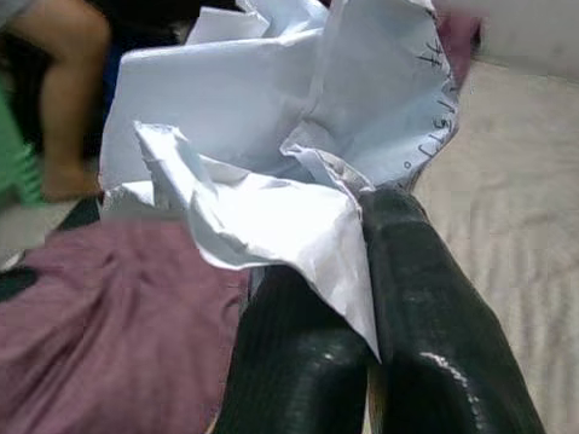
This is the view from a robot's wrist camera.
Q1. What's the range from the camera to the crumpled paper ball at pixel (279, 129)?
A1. 0.101 m

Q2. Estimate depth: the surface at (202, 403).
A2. 0.447 m

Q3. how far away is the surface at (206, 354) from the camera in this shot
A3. 0.473 m

